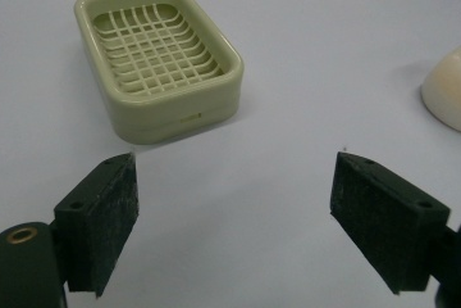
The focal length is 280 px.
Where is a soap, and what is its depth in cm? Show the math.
Position in the image: (455, 90)
Edge pixels: (448, 53), (448, 126)
Span in pixels = 126 - 53 = 73 px
Physical span ≈ 5.1 cm
Depth = focal length * physical span / span in pixels = 280 * 5.1 / 73 = 19.6 cm
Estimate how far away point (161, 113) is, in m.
0.157
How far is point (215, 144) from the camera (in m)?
0.175
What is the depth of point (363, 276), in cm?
13.7
